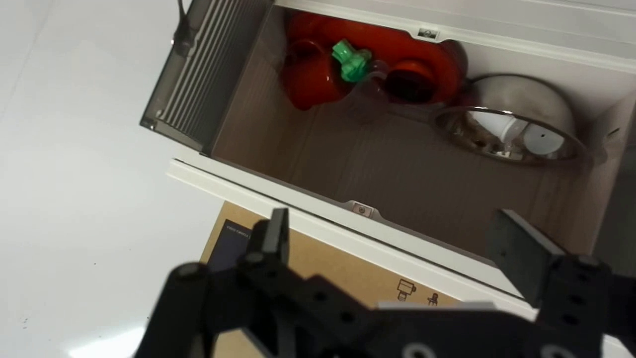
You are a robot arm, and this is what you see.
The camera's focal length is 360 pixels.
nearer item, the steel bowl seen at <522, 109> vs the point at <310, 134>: the steel bowl seen at <522, 109>
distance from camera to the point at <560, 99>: 0.433 m
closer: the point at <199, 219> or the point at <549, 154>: the point at <549, 154>
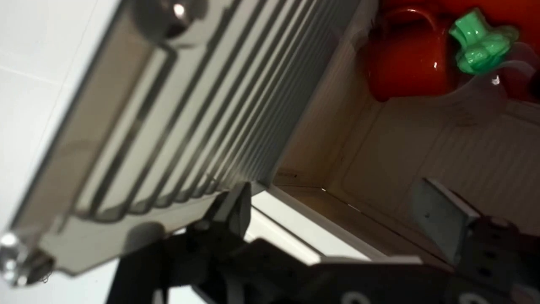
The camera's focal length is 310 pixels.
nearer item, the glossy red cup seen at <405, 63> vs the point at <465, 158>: the glossy red cup seen at <405, 63>
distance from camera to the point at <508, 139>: 0.393 m
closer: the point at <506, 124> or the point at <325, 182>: the point at <506, 124>
